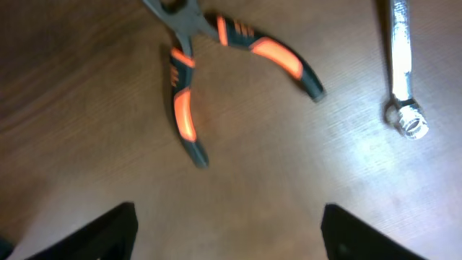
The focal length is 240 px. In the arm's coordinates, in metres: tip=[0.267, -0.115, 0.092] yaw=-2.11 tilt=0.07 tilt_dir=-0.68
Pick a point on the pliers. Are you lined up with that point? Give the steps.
Pliers: at (186, 21)
Where the gripper would land: (228, 127)
Error right in the picture ≈ -0.028 m
Error up in the picture ≈ 0.079 m
Picture right, in the arm's axes = (cos(yaw), sin(yaw)) = (cos(-2.11), sin(-2.11)) = (-0.513, -0.858)
Picture up, in the arm's axes = (-sin(yaw), cos(yaw)) = (0.858, -0.513)
Move = error right × picture right + error up × picture up = -0.028 × (-0.513, -0.858) + 0.079 × (0.858, -0.513) = (0.082, -0.017) m
New position = tip + move = (0.267, -0.115) + (0.082, -0.017) = (0.349, -0.132) m
Length of the move = √(0.082² + (-0.017)²) = 0.084 m
Lined up (within 0.02 m)? 0.084 ≥ 0.02, so no
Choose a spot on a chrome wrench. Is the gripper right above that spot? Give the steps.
Chrome wrench: at (413, 122)
Where the gripper would land: (228, 127)
Error right in the picture ≈ 0.146 m
Error up in the picture ≈ 0.007 m
Picture right, in the arm's axes = (cos(yaw), sin(yaw)) = (cos(-2.11), sin(-2.11)) = (-0.513, -0.858)
Picture up, in the arm's axes = (-sin(yaw), cos(yaw)) = (0.858, -0.513)
Move = error right × picture right + error up × picture up = 0.146 × (-0.513, -0.858) + 0.007 × (0.858, -0.513) = (-0.069, -0.129) m
New position = tip + move = (0.267, -0.115) + (-0.069, -0.129) = (0.198, -0.244) m
Length of the move = √((-0.069)² + (-0.129)²) = 0.146 m
Lined up (within 0.02 m)? 0.146 ≥ 0.02, so no
